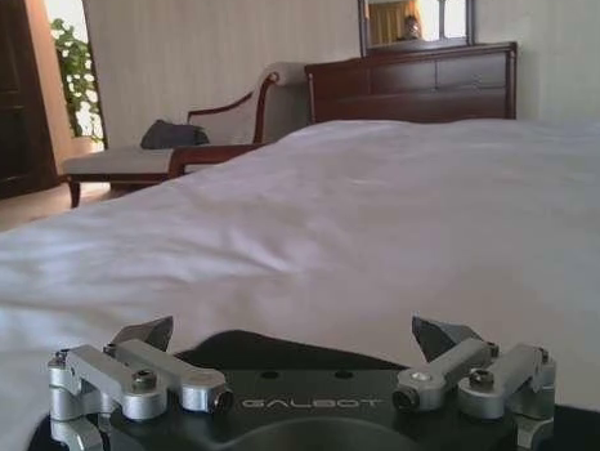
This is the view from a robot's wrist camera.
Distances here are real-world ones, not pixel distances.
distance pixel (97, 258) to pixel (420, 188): 37.7 centimetres
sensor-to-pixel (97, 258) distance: 44.1 centimetres
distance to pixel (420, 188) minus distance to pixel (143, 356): 47.6 centimetres
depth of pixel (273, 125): 303.9 centimetres
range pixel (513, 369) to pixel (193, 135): 367.3 centimetres
